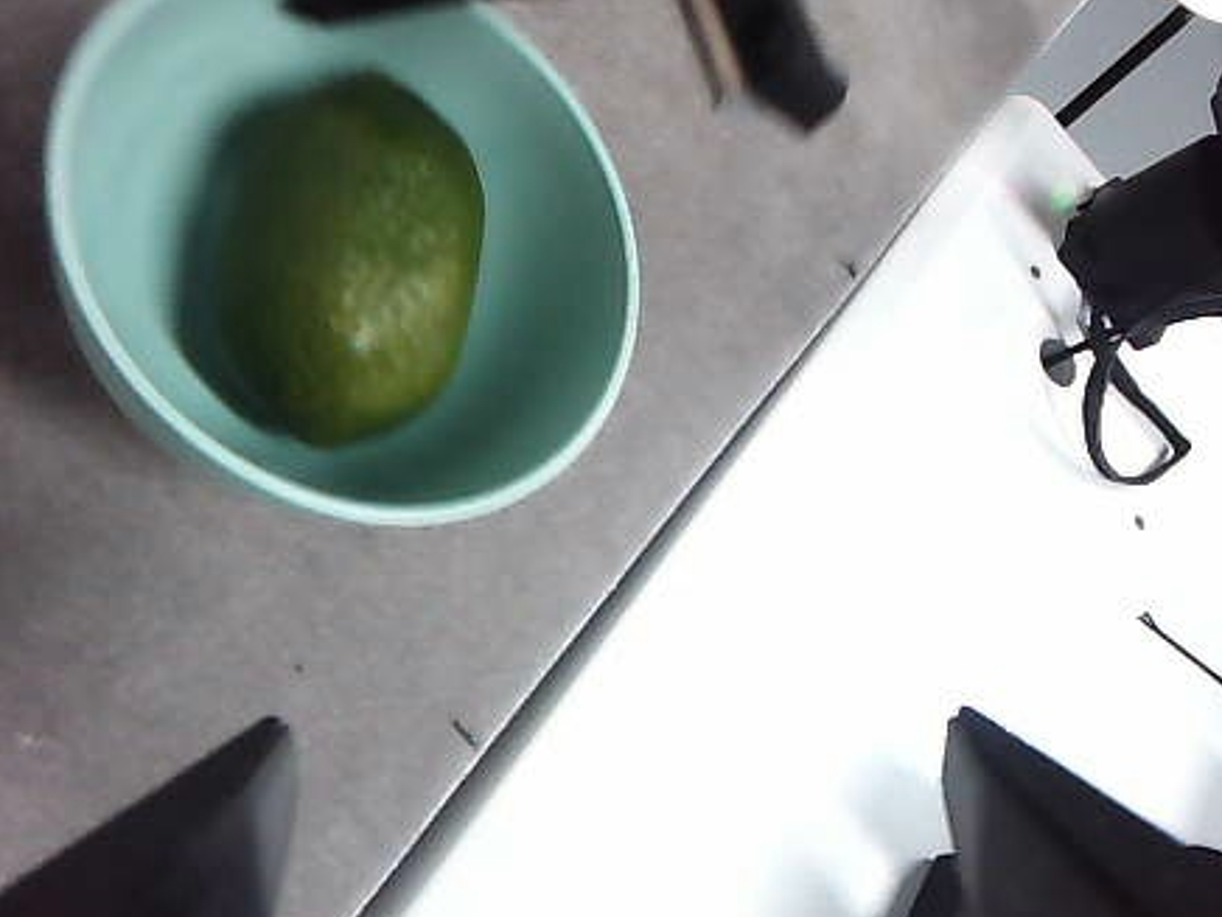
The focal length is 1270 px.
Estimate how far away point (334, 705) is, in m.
0.307
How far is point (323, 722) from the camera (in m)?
0.305
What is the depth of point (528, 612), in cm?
34.1
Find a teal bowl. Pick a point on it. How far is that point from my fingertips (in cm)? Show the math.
Where the fingertips would meet: pixel (633, 747), depth ≈ 12.3 cm
Teal bowl: pixel (194, 46), depth ≈ 27.2 cm
Forward = object depth - fingertip depth = 27.2 - 12.3 = 14.9 cm
Right of the fingertips ≈ -9.2 cm
Down from the fingertips ≈ -11.4 cm
Distance = √(forward² + right² + down²) = √(14.9² + (-9.2)² + (-11.4)²) = 20.9 cm
